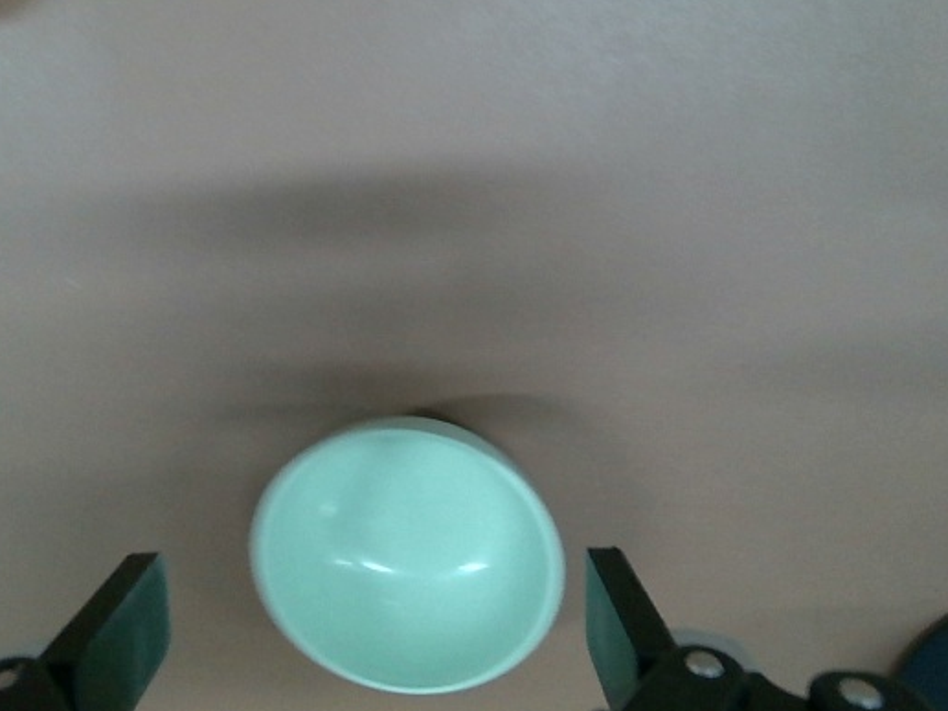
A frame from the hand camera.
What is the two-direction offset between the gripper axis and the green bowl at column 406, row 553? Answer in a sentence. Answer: You'd move 0.3 cm to the right and 9.0 cm down.
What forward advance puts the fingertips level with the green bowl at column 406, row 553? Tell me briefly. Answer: Around 18.5 cm to go.
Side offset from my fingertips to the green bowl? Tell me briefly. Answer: Just about 0.3 cm to the right.
